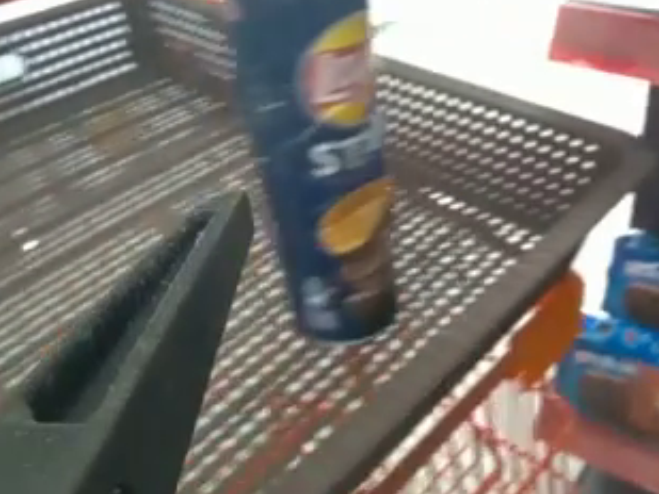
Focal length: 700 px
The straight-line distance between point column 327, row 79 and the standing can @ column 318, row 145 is 3 centimeters.
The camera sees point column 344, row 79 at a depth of 29 centimeters.
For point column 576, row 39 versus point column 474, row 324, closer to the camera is point column 474, row 324.
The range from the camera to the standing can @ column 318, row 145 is 30 centimeters.
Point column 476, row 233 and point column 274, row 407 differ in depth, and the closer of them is point column 274, row 407.
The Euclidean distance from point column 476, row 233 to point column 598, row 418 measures 31 centimeters.
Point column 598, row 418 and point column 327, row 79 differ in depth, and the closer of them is point column 327, row 79.
